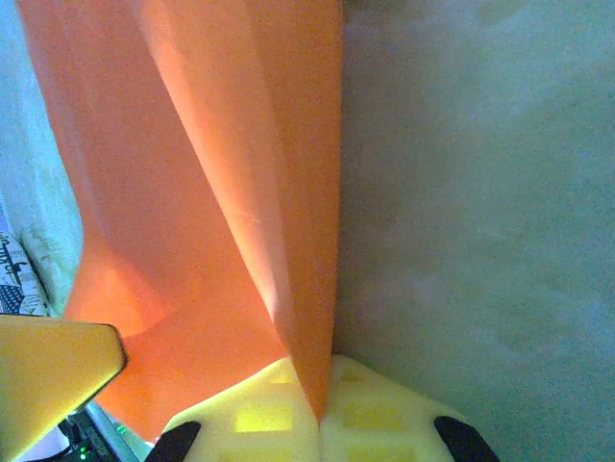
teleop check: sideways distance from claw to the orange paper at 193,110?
Estimate: 3.4 centimeters left.

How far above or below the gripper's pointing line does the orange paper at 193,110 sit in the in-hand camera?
5.9 centimeters up relative to the gripper axis.

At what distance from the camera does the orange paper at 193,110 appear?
10.2 centimeters or so.

